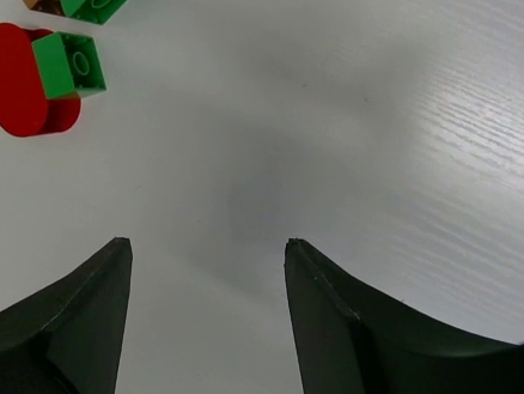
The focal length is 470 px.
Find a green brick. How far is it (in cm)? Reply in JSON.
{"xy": [67, 58], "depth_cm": 24.4}
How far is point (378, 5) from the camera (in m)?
0.216
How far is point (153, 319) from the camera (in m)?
0.289
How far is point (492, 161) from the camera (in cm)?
21.1
